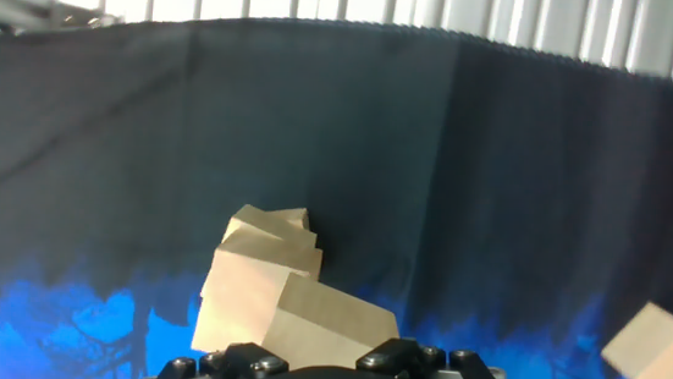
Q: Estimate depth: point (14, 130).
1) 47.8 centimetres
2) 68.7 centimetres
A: 1
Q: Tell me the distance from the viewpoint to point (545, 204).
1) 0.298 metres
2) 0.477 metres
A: 2
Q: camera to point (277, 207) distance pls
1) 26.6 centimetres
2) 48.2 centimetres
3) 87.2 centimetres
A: 2
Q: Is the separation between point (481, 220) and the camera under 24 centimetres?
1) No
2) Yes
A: 1
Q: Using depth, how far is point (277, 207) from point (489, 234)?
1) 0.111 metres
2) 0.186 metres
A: 2
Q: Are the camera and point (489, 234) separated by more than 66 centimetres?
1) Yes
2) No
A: 2
